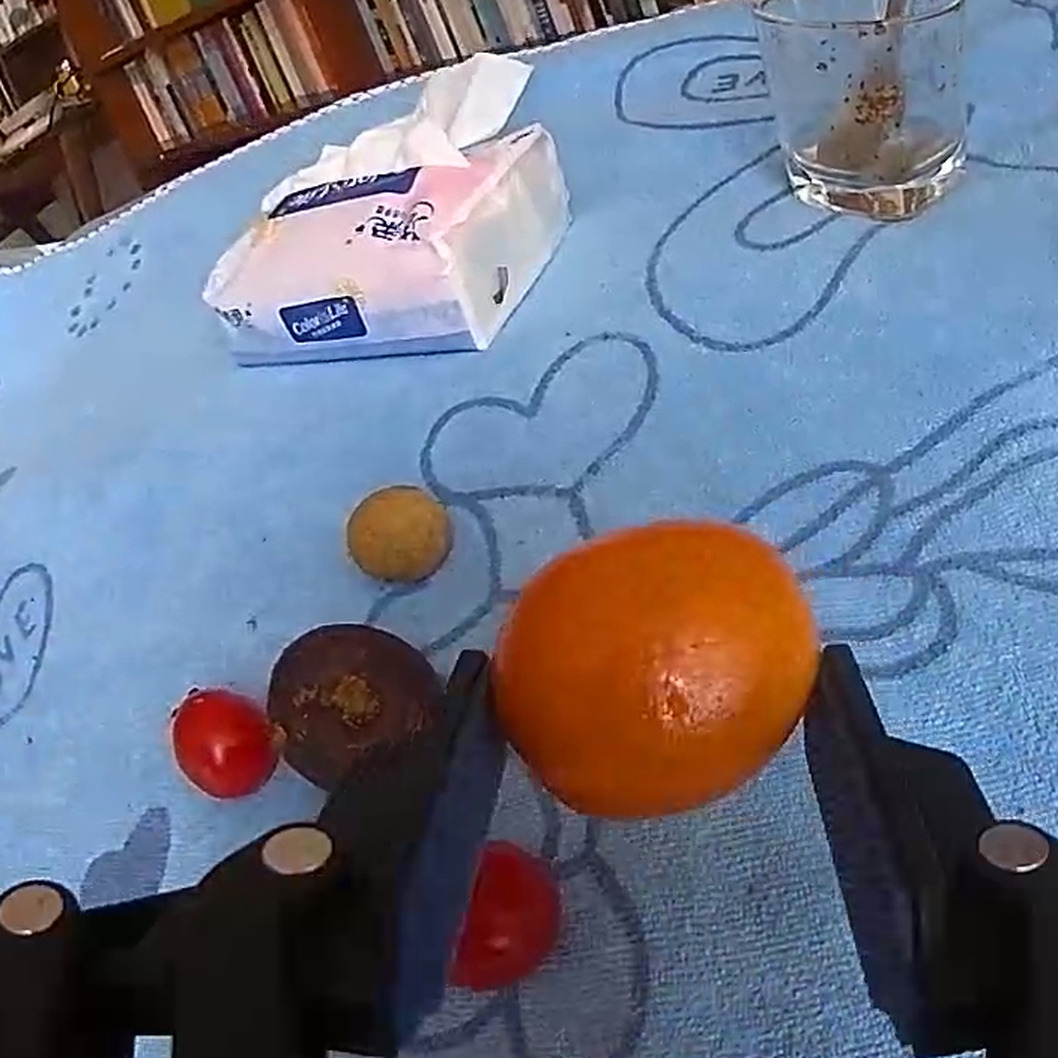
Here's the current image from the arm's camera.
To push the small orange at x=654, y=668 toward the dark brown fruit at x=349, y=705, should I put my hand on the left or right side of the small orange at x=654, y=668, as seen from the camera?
right
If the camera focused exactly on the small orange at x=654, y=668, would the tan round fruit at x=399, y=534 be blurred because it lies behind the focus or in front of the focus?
behind the focus
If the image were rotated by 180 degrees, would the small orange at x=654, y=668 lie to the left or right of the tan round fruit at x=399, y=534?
left
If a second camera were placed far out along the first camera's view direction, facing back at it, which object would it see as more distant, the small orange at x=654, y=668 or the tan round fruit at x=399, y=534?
the small orange
